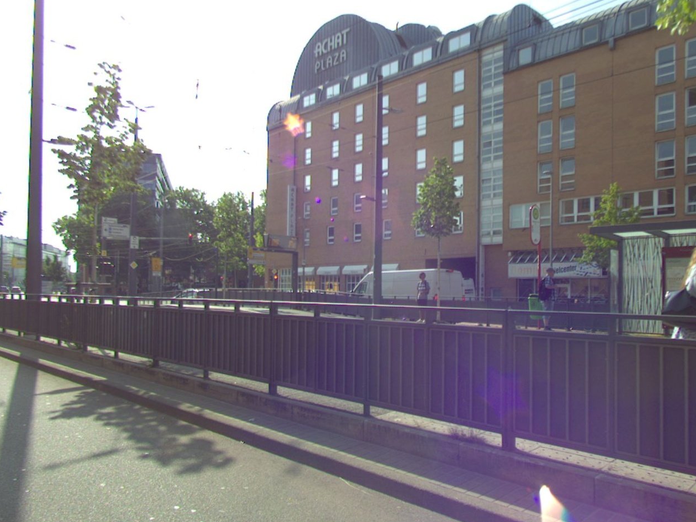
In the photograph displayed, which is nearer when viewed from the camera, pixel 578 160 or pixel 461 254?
pixel 578 160

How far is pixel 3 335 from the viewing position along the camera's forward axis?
1369 cm

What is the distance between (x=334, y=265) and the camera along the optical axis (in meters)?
54.1

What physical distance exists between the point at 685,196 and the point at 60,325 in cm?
3278

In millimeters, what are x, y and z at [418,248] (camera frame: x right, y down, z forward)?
(5992, -1034, 46162)

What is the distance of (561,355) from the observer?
12.1 m

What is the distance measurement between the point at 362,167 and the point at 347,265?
9091 millimetres

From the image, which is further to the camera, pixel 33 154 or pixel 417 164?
pixel 417 164

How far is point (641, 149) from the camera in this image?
3323 centimetres

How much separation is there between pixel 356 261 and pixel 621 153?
24.8 metres

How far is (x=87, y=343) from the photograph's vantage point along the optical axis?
32.0 ft

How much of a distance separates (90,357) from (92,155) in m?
4.50

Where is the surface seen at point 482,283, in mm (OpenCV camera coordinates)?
(10366, 1701, 41869)

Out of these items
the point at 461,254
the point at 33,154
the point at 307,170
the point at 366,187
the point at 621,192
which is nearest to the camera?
the point at 33,154

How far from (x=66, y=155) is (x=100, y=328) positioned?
14.0ft

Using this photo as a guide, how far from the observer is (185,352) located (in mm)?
7205

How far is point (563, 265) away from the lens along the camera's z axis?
3606cm

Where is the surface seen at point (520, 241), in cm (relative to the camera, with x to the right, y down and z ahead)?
(1237, -138, 3904)

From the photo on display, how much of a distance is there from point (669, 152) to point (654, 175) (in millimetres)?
2654

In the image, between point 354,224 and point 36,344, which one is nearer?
point 36,344

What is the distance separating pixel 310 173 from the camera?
189ft

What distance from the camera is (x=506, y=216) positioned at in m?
40.0

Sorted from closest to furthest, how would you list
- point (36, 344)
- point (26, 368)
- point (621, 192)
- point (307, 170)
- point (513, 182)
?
point (26, 368)
point (36, 344)
point (621, 192)
point (513, 182)
point (307, 170)
